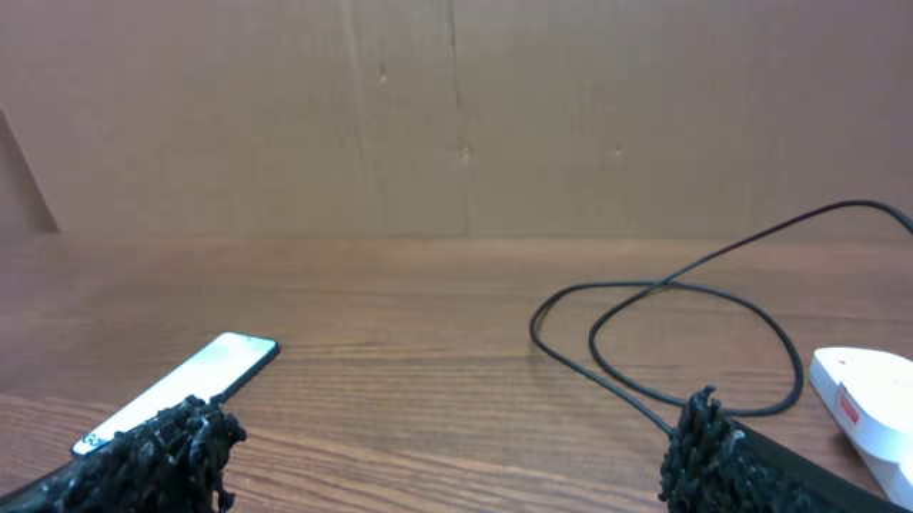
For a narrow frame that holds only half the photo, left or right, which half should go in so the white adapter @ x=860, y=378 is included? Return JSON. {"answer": "right"}
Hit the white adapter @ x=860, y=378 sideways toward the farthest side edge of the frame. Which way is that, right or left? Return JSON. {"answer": "left"}
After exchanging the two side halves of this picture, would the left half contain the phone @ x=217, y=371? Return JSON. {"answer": "no"}
